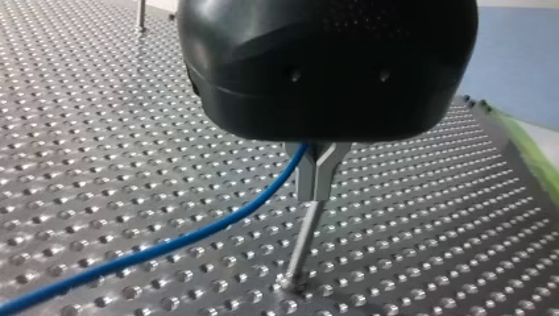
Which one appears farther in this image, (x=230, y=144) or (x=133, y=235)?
(x=230, y=144)

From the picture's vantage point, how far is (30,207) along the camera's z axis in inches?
9.54

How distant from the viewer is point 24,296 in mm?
180

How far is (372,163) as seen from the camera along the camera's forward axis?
399mm

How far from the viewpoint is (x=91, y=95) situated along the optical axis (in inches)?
14.84

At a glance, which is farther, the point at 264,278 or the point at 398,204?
the point at 398,204

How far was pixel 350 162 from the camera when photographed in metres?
0.39

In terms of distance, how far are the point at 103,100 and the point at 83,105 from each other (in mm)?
21

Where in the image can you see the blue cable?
[198,231]

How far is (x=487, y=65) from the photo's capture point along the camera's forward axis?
0.75 m

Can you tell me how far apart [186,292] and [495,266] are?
229 millimetres

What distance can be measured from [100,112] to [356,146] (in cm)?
25.0

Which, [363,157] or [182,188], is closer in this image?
[182,188]

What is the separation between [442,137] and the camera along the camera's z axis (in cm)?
51.2

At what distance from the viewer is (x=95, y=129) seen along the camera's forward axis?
33.1 centimetres

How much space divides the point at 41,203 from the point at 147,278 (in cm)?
8.8

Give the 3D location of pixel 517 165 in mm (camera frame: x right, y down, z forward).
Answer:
(287, -6, 494)

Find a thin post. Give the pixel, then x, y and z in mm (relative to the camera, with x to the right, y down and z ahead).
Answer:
[302,242], at (10, 40, 220)

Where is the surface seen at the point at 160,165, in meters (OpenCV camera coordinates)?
(-0.095, -0.004, 0.309)
